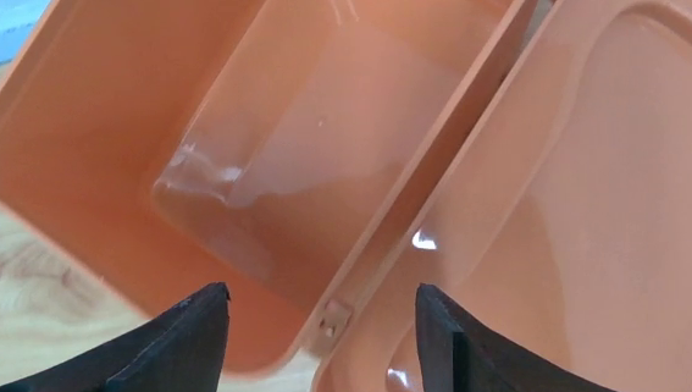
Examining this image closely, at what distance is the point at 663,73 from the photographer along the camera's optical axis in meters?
0.21

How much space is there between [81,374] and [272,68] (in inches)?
10.26

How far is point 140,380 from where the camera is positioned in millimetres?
83

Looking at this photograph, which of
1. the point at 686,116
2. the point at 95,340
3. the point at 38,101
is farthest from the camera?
the point at 95,340

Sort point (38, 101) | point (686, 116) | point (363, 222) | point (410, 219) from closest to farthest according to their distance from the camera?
point (410, 219), point (686, 116), point (38, 101), point (363, 222)

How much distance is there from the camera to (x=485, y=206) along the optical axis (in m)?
0.19

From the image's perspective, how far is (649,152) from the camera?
0.667 feet

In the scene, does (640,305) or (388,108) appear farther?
(388,108)

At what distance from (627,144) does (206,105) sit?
0.23m

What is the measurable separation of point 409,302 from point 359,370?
0.100 ft

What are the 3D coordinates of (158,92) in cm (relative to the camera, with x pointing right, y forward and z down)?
(-10.7, 30.0, -5.8)

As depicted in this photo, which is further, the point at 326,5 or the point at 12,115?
the point at 326,5

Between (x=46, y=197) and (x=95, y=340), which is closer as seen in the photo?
(x=46, y=197)

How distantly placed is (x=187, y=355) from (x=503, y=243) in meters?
0.12

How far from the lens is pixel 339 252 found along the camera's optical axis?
298mm

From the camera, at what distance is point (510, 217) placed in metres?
0.19

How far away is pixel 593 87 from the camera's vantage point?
0.683 feet

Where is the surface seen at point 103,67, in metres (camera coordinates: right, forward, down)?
(-0.117, 0.254, -0.061)

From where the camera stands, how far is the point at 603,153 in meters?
0.20

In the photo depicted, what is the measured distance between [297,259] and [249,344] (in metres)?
0.10

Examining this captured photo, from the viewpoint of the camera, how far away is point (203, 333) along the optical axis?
0.392 feet

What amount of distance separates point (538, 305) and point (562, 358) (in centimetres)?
2.0

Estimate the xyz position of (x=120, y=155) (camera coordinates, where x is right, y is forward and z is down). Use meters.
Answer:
(-0.127, 0.294, -0.022)
